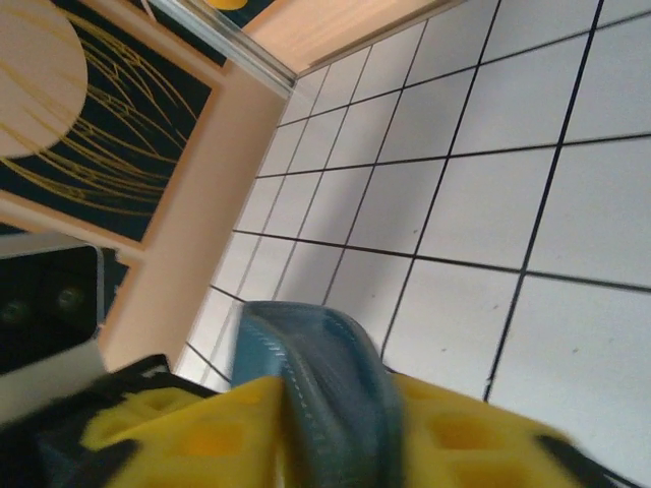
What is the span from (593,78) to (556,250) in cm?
13.6

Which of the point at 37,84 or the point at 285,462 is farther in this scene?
the point at 37,84

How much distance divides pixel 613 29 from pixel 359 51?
1.170 feet

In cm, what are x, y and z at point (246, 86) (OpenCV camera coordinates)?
(-15.0, -30.9, 76.7)

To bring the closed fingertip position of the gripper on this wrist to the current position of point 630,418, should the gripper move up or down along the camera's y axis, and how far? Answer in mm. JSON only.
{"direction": "down", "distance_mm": 54}

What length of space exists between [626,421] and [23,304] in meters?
0.278

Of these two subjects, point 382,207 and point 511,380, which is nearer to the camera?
point 511,380

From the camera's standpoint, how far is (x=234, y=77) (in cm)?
75.2

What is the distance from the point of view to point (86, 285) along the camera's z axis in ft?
0.513

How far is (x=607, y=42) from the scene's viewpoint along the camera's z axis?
0.969ft

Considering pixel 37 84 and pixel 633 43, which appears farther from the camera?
pixel 37 84

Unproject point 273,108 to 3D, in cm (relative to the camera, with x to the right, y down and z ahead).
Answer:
(-10.4, -27.9, 79.9)

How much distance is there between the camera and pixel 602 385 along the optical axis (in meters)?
0.220

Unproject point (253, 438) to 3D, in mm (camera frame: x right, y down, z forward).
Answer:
(-11, 30, 64)

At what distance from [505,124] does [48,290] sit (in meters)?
0.340

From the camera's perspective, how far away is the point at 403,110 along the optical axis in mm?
453

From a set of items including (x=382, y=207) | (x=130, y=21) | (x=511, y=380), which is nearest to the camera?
(x=511, y=380)

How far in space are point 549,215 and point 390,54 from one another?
1.114ft

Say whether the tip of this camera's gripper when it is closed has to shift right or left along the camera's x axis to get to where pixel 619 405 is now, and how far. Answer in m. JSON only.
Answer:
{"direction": "right", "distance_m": 0.155}

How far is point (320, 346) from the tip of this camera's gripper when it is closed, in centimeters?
1.4

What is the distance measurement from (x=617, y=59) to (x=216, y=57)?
0.641 m

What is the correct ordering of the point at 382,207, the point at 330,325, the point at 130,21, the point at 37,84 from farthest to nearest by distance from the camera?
1. the point at 130,21
2. the point at 37,84
3. the point at 382,207
4. the point at 330,325

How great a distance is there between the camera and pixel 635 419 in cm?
20.5

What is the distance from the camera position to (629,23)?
0.945 ft

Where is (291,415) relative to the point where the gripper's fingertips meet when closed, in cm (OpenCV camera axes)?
(-0.9, 0.2, -0.6)

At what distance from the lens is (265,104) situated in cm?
79.1

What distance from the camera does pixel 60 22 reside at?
23.44 inches
